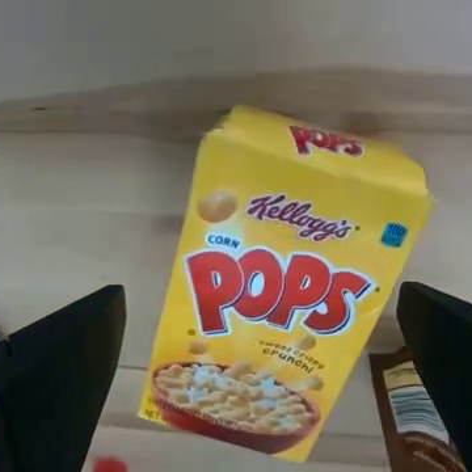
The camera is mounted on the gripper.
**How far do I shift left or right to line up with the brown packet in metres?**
right: 0.056

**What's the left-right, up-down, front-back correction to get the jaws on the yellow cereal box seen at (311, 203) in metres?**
right: 0.014 / up: 0.018 / forward: 0.031

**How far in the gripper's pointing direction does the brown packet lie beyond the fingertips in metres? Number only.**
0.019

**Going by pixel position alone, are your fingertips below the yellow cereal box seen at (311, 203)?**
yes

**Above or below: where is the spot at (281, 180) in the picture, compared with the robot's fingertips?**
above

